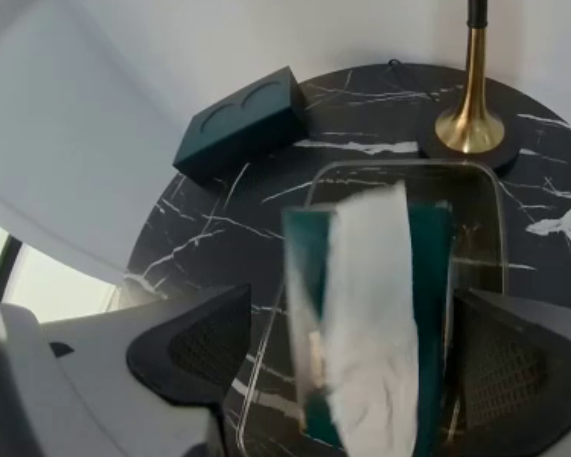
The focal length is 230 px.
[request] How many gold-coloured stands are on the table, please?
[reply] Just one.
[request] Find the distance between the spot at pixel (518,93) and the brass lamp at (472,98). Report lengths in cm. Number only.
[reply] 12.7
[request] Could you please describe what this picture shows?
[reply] A gripper's two dark-tipped fingers are over a dark, white-veined round table, with a blurry white and teal object above a clear tray, a dark green box and a gold-coloured stand nearby.
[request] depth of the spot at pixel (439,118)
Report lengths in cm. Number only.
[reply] 22.4
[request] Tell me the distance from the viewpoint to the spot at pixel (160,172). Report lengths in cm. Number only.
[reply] 141.0
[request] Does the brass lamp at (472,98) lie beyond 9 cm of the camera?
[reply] yes
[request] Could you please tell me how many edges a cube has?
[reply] A cube has twelve edges.
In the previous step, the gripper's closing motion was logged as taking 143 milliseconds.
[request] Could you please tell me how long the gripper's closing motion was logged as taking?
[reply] 143 milliseconds.
